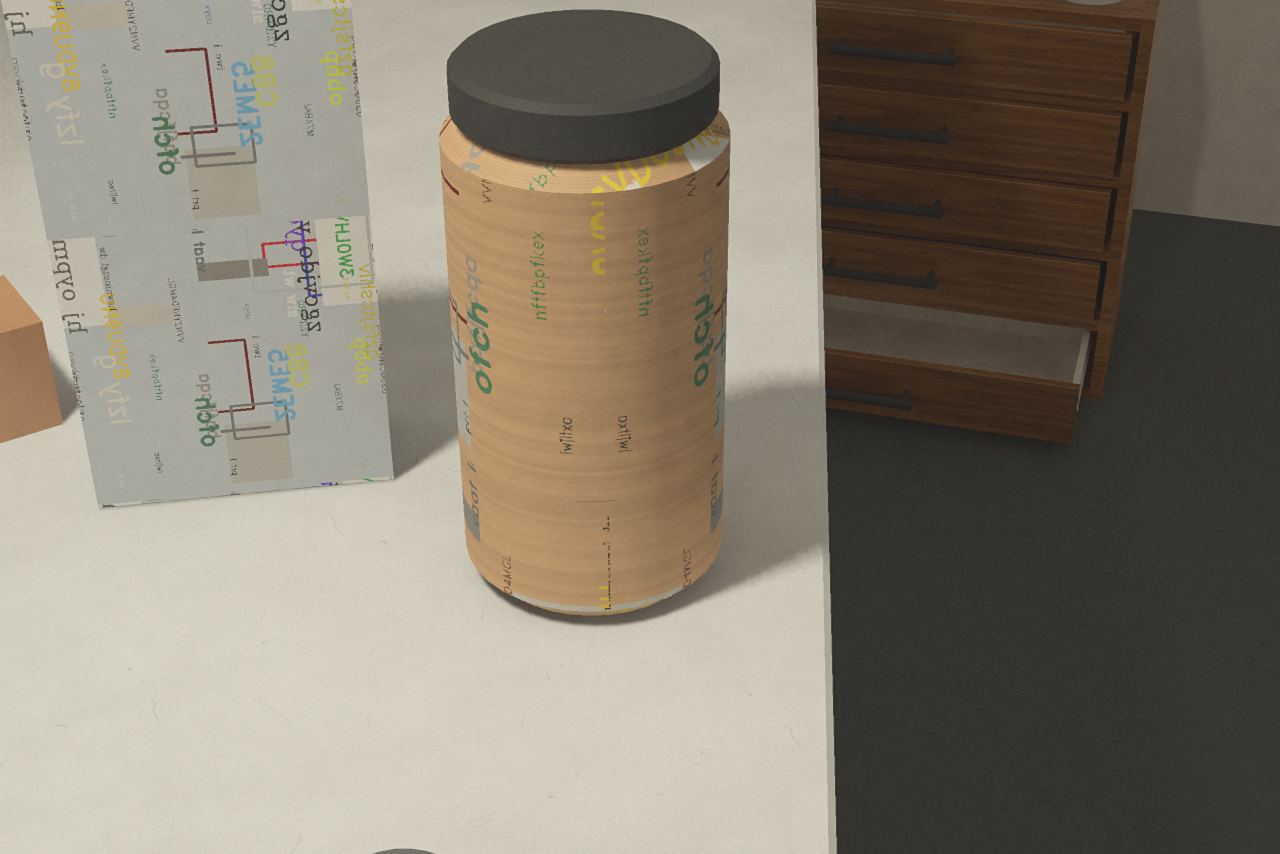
* **farther object (the spot at pixel 77,611 | the spot at pixel 445,292):** the spot at pixel 445,292
* **farthest of the jar @ 588,304 and the spot at pixel 102,367:** the spot at pixel 102,367
* **distance from camera to the spot at pixel 128,167:** 19.8 inches
